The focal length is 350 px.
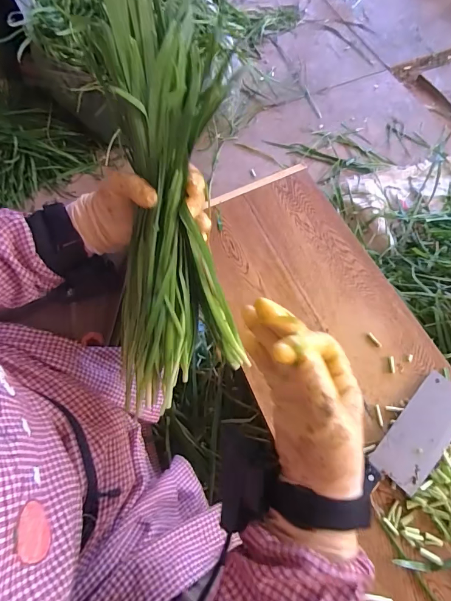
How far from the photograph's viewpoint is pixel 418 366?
552 mm

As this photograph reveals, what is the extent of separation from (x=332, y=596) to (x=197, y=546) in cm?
21.1

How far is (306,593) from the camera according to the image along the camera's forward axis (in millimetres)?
246

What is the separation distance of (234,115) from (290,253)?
0.73m

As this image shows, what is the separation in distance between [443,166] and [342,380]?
40.23 inches

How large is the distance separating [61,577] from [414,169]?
1158 millimetres

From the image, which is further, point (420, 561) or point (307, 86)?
point (307, 86)

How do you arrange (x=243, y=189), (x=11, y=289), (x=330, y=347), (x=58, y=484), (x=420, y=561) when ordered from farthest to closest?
(x=243, y=189) → (x=420, y=561) → (x=11, y=289) → (x=58, y=484) → (x=330, y=347)

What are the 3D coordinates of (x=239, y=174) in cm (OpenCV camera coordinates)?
(5.4, -39.9, 107.3)

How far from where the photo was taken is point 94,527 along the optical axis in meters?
0.36

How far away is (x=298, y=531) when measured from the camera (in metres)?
0.27

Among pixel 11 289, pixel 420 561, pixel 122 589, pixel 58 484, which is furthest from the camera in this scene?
pixel 420 561

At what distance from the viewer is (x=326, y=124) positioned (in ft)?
3.66

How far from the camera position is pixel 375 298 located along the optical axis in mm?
610

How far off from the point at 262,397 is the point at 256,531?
0.29m

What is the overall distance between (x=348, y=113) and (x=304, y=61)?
0.31 m

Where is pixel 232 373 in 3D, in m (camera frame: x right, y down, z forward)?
(0.022, 0.146, 0.753)

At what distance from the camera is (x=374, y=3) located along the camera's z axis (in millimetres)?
1344

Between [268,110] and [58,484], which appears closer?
[58,484]

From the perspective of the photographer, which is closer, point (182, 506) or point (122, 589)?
point (122, 589)

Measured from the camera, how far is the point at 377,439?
20.50 inches

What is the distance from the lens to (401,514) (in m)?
0.48

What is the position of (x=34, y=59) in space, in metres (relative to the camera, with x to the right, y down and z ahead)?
(-0.595, -0.771, 1.128)
